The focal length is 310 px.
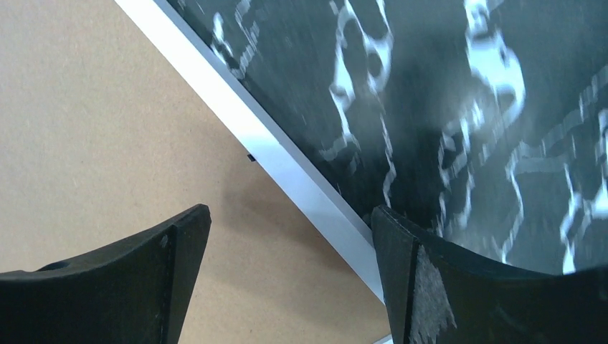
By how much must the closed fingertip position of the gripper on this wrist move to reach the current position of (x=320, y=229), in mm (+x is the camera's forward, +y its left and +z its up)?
(2, -15, -9)

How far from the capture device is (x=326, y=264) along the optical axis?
168 mm

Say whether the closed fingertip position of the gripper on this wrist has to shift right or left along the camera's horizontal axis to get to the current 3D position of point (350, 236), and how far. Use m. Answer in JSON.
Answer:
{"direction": "right", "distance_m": 0.029}

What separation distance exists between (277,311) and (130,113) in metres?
0.146

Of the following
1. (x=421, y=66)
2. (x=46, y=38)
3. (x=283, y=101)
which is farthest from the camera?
(x=46, y=38)

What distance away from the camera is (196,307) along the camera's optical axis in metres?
0.204

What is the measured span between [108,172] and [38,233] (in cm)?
10.5

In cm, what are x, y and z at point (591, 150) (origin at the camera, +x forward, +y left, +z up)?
(12.0, -11.2, 1.0)

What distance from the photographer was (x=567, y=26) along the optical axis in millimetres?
114

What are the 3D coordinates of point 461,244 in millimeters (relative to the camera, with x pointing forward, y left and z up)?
(144, -73, -32)

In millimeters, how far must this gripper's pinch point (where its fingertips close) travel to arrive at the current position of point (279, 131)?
40

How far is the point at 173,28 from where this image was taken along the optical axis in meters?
0.148

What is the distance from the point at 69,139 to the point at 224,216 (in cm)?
12.1

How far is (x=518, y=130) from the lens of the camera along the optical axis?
12.7 cm

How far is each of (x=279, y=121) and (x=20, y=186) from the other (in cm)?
21.9

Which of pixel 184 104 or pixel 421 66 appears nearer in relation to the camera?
pixel 421 66

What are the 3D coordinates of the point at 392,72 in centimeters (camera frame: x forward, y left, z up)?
(13.6, -3.9, 4.5)

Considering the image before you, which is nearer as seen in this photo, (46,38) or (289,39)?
(289,39)

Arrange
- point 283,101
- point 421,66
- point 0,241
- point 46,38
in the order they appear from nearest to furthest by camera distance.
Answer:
point 421,66
point 283,101
point 46,38
point 0,241

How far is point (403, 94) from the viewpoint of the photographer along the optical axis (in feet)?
0.450

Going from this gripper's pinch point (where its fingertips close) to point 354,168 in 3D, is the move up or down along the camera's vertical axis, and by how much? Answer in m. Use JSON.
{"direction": "up", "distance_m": 0.021}

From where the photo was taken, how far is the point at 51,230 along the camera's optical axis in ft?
0.769

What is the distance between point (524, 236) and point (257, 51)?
0.490 feet

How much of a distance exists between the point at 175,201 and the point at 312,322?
0.354 feet

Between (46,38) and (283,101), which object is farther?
(46,38)

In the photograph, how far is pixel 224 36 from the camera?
157mm

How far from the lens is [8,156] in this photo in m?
0.228
